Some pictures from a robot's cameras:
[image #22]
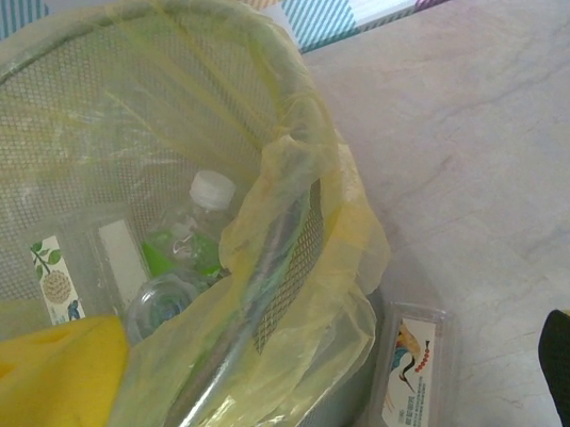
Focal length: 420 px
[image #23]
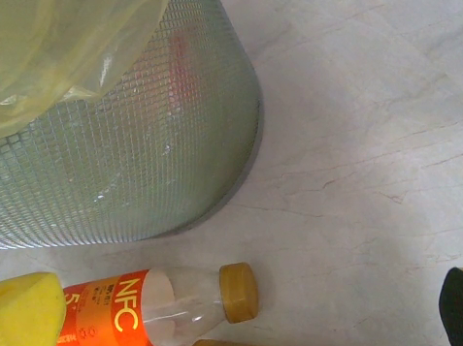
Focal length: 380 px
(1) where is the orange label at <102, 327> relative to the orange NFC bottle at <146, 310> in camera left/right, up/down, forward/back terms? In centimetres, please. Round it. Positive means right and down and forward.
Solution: [-3, 1, 0]
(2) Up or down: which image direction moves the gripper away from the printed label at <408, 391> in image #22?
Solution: up
